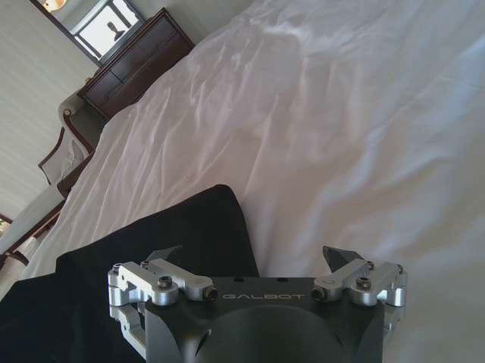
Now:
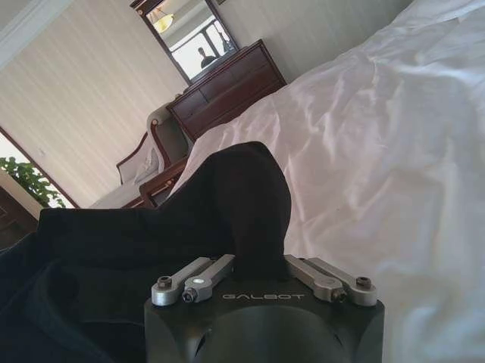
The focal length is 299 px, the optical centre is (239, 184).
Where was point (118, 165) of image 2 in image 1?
[41, 165]
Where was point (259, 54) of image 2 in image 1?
[165, 24]
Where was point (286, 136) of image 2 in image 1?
[170, 111]
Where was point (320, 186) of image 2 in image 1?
[182, 157]
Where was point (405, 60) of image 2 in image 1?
[271, 20]
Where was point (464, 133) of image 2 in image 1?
[285, 89]
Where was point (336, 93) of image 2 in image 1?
[217, 60]
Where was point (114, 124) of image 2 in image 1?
[23, 121]
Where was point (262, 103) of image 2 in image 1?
[163, 78]
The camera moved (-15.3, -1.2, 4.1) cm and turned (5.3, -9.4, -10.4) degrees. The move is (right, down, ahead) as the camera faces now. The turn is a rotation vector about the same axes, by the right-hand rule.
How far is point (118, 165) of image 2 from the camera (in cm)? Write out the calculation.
Match in image 1: (41, 165)
Lens distortion: small
Corrected for the turn = (41, 165) rotated by (-5.3, 9.4, 10.4) degrees = (109, 165)
Shift in x = 109 - 118 = -9 px, too small to triangulate
Depth: about 382.6 cm
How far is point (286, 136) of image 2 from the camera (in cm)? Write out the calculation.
Match in image 1: (170, 111)
Lens distortion: small
Corrected for the turn = (170, 111) rotated by (-5.3, 9.4, 10.4) degrees = (232, 134)
Shift in x = 232 - 286 = -54 px
Pixels from centre = 232 - 239 = -7 px
Depth = (focal length * move right - pixels from centre * move ahead) / shift = (299 * (-15.3) - (-7) * 4.1) / (-54) = (-4574.7 - (-28.7)) / (-54) = -4546 / (-54) = 84.2 cm
